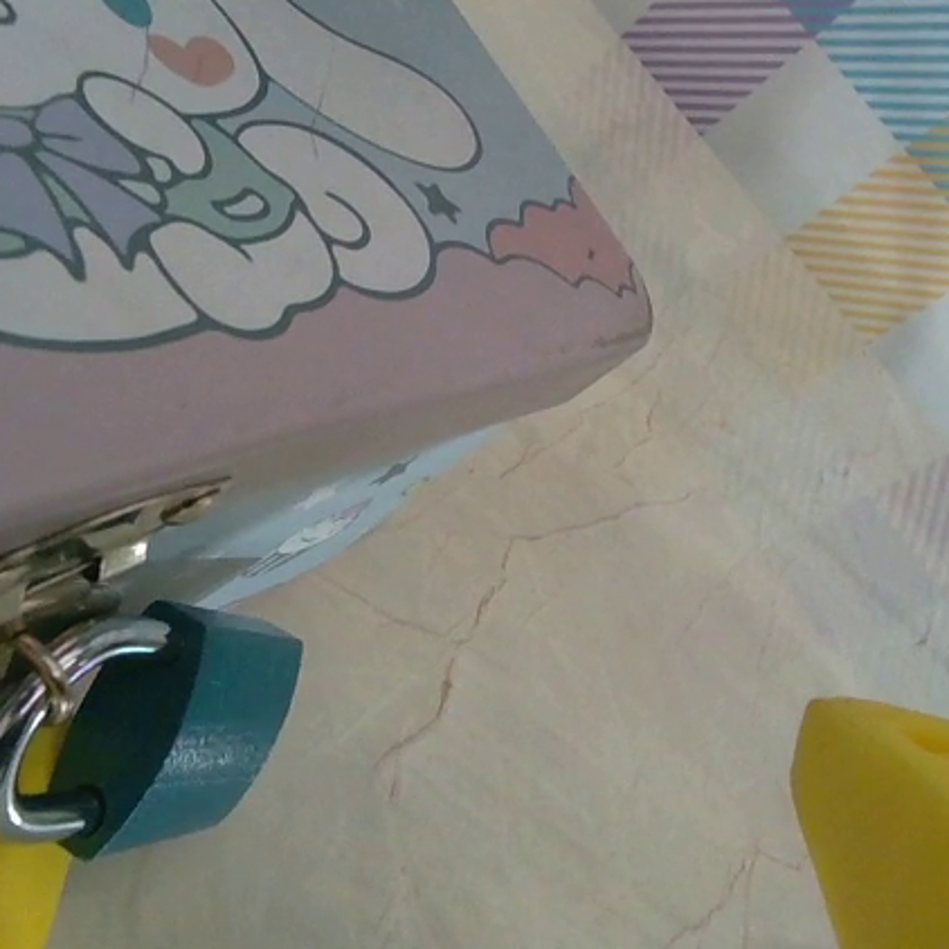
Q: Is the silver shackle at column 28, row 738 positioned to the left or right of the gripper in this frame?
A: Left.
Q: Is the pale blue tin box at column 151, row 165 left or right of the gripper, and by how much? Round it.
A: 2 cm to the left.
Q: Where's the padlock at column 185, row 727 relative to the claw, left or right?
A: Left.
